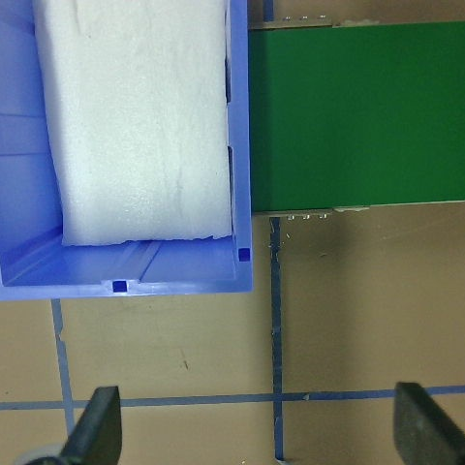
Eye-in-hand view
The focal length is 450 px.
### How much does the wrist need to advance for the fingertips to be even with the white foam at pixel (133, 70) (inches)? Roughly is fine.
11 inches

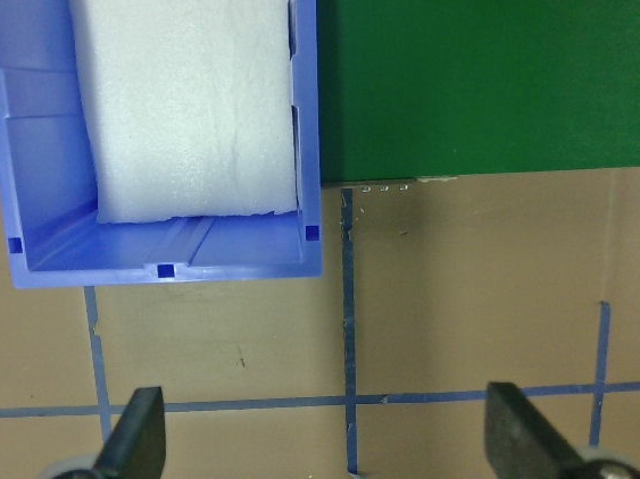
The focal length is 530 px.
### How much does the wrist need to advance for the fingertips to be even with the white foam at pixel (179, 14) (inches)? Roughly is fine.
11 inches

